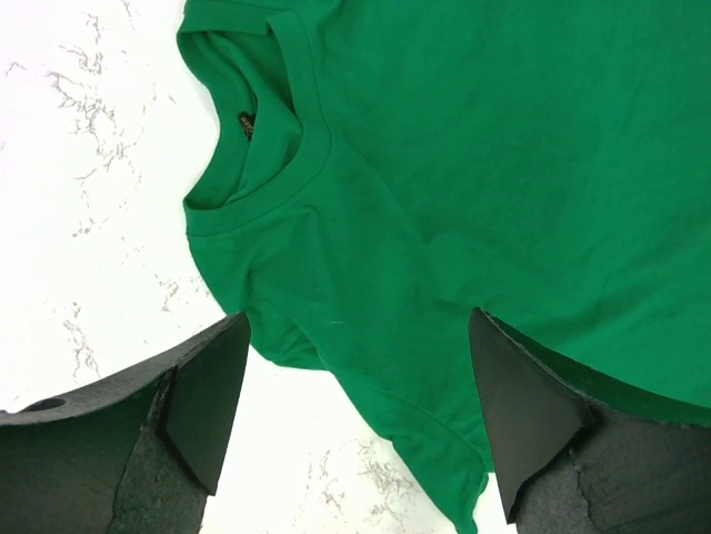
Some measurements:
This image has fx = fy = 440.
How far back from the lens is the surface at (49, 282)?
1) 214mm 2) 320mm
2

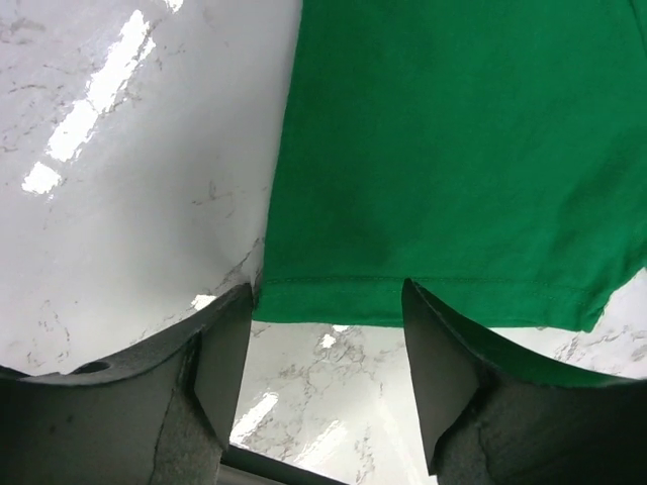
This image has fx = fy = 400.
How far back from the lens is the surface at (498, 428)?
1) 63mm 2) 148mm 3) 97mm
1

